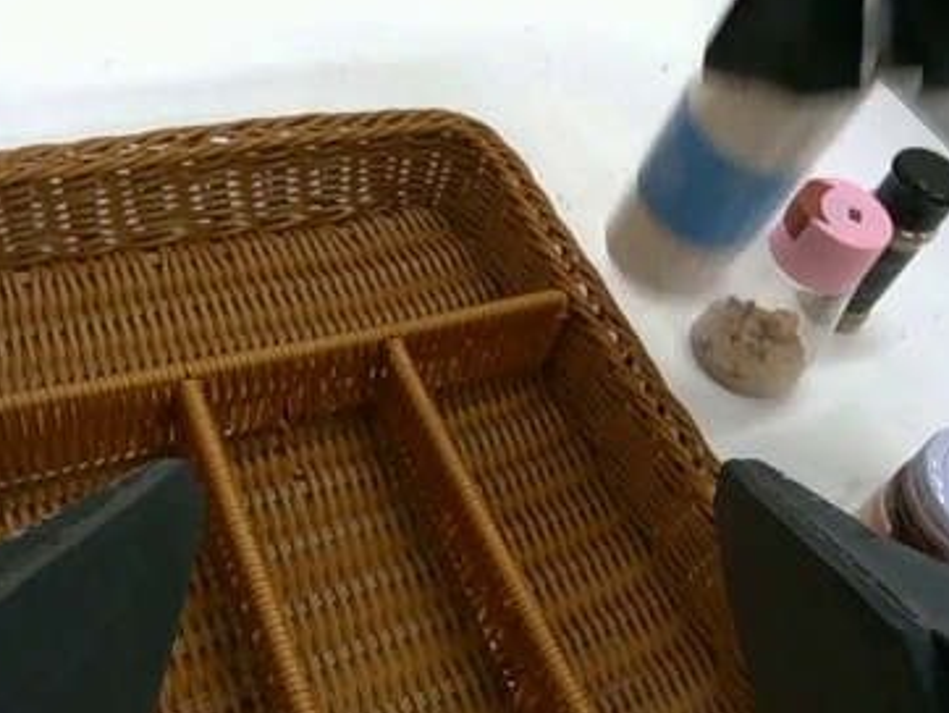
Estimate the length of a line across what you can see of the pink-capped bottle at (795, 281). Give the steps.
Real size ≈ 11.7 cm
Edges: (726, 384), (861, 187)
Size in pixels = √((861 − 726)² + (384 − 187)²) = 239 px
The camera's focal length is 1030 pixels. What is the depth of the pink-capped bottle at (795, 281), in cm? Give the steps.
Distance from the camera = focal length × real size ÷ size in pixels = 1030 × 11.7 ÷ 239 = 50.4 cm
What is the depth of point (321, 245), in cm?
50.4
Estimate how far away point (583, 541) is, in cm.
43.8
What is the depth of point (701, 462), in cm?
41.3
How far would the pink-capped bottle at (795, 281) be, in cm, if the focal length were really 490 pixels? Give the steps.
Distance from the camera = focal length × real size ÷ size in pixels = 490 × 11.7 ÷ 239 = 24.0 cm
